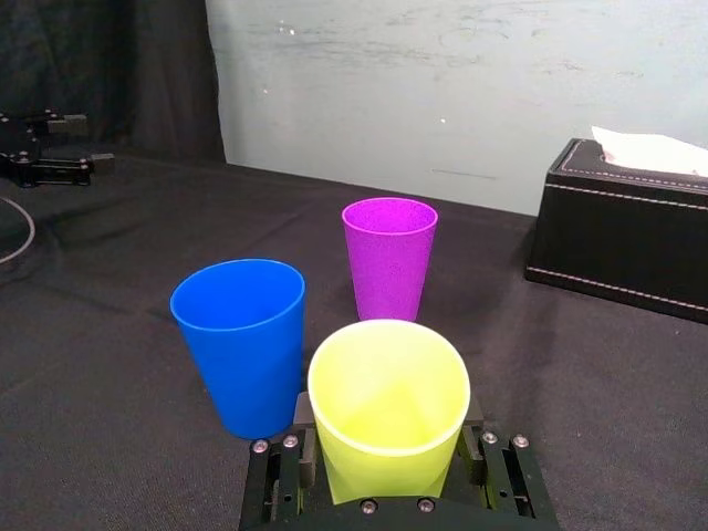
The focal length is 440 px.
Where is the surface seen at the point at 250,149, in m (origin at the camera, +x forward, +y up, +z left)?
(1.015, 0.286, 0.252)

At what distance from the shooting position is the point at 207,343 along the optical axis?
19.0 centimetres

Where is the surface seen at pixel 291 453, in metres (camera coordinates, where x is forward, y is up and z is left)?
(0.150, -0.062, 0.023)

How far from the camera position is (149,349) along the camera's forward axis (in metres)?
0.299

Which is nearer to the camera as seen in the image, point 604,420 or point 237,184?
point 604,420

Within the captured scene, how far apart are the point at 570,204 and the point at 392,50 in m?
0.546

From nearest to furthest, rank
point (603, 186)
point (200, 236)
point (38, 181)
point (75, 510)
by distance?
point (75, 510)
point (603, 186)
point (38, 181)
point (200, 236)

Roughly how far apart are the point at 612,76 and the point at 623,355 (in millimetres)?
492

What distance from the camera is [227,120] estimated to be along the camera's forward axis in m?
1.013

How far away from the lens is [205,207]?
1.742 feet

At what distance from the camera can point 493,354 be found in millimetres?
291

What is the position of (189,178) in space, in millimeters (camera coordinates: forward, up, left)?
(633, 137, 246)

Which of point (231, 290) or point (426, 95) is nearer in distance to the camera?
point (231, 290)

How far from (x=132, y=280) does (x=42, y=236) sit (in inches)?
6.69

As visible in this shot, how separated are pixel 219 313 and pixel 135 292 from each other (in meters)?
0.165

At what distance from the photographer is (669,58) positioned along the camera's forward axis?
1.857ft

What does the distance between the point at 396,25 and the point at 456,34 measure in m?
0.107

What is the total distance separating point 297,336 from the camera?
21.1cm

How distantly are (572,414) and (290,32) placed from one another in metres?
0.838

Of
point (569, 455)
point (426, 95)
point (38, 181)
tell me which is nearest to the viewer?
point (569, 455)

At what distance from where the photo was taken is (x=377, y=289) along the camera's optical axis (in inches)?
11.47

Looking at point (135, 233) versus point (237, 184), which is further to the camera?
point (237, 184)

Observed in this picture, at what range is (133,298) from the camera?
35.5 centimetres
